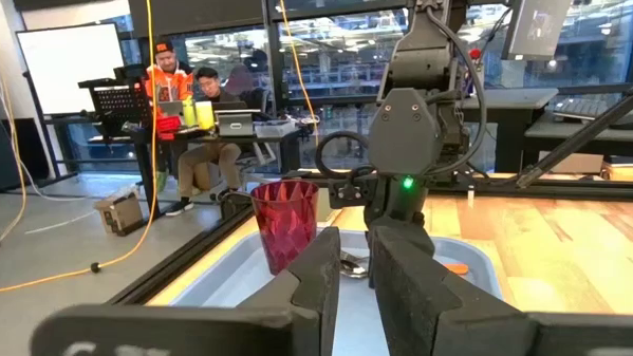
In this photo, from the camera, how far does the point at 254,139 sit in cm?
221.1

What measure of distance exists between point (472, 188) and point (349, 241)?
0.341 m

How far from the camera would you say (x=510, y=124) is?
110.8 cm

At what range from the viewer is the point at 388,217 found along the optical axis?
35.7cm

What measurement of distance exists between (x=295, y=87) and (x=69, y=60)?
2.075 m

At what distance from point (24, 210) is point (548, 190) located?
448.8 centimetres

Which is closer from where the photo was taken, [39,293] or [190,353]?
[190,353]

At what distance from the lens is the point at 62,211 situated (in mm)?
3426

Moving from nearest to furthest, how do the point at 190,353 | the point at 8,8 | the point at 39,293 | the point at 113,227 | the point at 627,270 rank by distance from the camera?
the point at 190,353 → the point at 627,270 → the point at 39,293 → the point at 113,227 → the point at 8,8

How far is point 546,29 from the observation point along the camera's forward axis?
113.9cm

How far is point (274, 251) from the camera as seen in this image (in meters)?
0.452

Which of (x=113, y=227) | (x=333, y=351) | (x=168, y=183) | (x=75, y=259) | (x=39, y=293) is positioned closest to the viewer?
(x=333, y=351)

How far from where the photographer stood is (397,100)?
1.028ft

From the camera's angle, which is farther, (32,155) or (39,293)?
(32,155)

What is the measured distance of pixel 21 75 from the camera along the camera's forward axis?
3850 millimetres

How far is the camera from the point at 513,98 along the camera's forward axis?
120.4 cm

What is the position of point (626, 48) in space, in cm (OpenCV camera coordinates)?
(278.3, -116.8, 300.0)

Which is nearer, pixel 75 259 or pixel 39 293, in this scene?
pixel 39 293

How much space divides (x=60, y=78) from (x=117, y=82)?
1.528 metres

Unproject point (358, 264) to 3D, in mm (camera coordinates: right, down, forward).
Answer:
(59, 120, 471)

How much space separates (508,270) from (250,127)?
6.370 feet

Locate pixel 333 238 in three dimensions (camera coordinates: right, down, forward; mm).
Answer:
(5, 17, 95)

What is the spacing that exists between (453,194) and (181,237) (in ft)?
8.150
